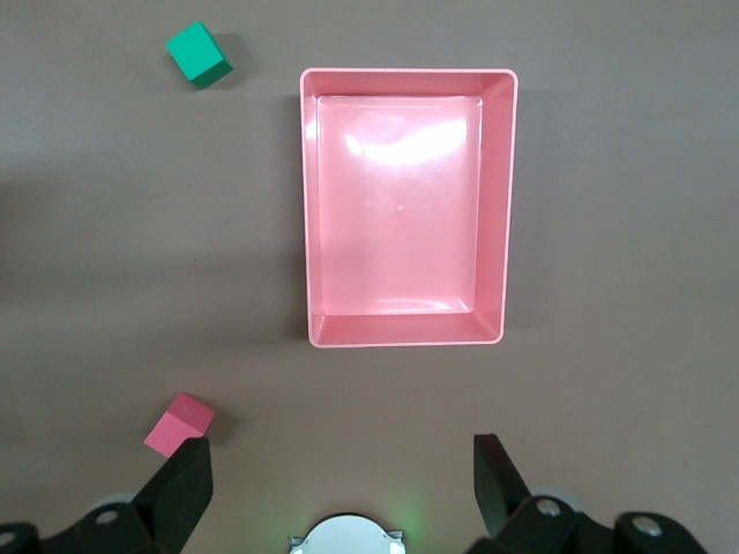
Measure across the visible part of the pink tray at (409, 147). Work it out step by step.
Physical span ≈ 32.5 cm
Opposite edges: (409, 69), (409, 344)
Span in the image = 344 - 69 = 275 px
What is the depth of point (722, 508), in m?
0.75
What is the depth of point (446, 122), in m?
0.59
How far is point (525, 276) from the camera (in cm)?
64.5
